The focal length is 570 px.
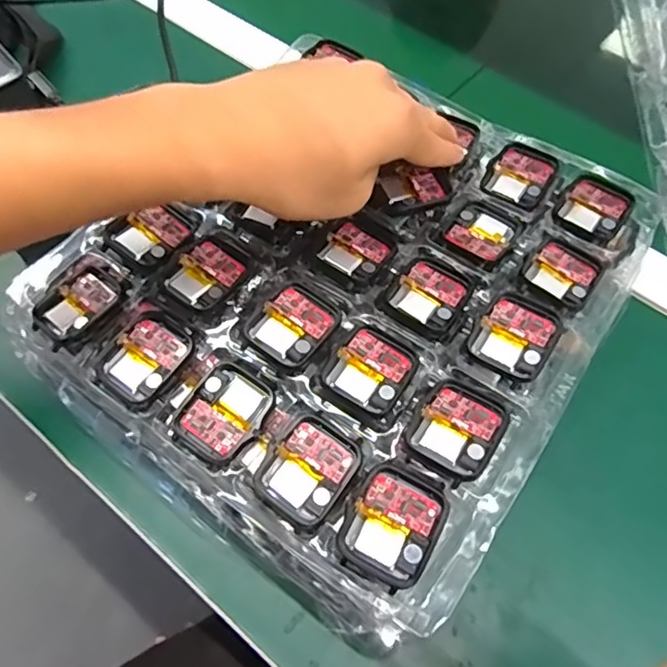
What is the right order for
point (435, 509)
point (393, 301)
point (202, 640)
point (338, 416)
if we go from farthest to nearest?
point (202, 640)
point (393, 301)
point (338, 416)
point (435, 509)

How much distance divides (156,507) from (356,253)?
16.8cm

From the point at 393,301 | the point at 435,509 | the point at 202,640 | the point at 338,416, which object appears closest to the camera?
the point at 435,509

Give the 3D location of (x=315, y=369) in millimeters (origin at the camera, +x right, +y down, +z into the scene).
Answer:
(-8, 17, 275)

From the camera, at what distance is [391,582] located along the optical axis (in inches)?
9.27

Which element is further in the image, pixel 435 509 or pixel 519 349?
pixel 519 349

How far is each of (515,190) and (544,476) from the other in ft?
0.548

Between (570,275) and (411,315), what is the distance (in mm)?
89

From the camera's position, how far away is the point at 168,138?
0.237 meters

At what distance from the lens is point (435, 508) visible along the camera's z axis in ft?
0.795

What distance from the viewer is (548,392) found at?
276 millimetres

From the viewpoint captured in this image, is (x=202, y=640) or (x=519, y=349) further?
(x=202, y=640)

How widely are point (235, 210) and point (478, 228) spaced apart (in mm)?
137

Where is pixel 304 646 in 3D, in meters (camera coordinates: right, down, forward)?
(-0.013, 0.146, 0.270)

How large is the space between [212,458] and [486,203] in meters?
0.214

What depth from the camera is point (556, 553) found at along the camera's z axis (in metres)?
0.293

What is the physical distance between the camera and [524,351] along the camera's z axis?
27.9 cm

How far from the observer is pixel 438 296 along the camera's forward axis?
0.987ft

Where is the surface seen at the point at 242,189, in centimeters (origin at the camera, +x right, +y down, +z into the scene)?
(-4.1, -6.5, 25.7)

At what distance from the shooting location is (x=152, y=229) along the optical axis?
0.316m

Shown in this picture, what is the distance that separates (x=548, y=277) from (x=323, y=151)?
0.137m

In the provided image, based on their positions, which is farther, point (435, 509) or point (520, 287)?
point (520, 287)

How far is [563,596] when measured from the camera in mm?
281
